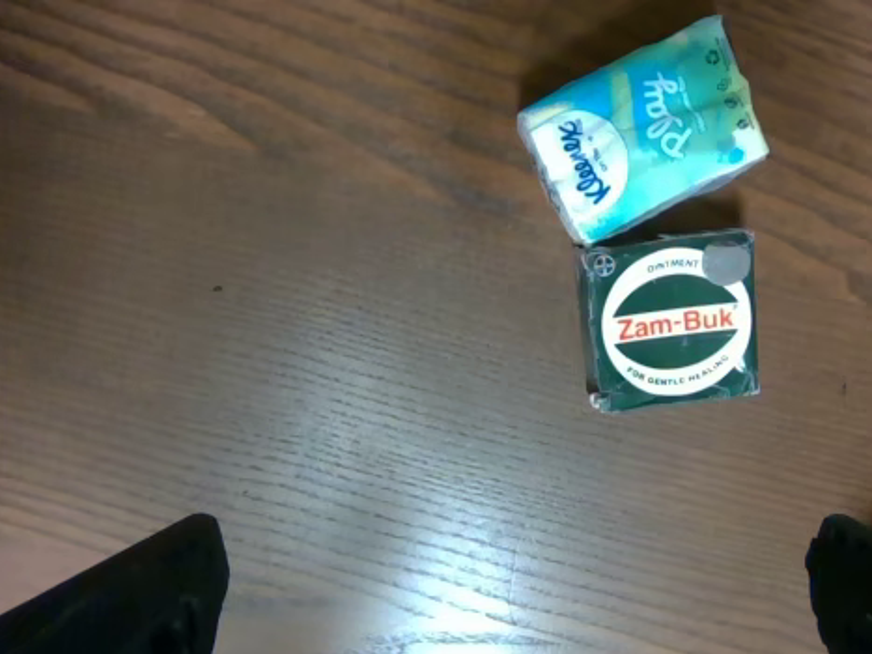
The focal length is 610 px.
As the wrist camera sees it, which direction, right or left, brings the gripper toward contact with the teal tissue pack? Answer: Right
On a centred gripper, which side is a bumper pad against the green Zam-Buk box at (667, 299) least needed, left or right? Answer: Left
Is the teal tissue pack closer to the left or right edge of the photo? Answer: Right
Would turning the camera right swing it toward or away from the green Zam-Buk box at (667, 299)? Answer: Toward
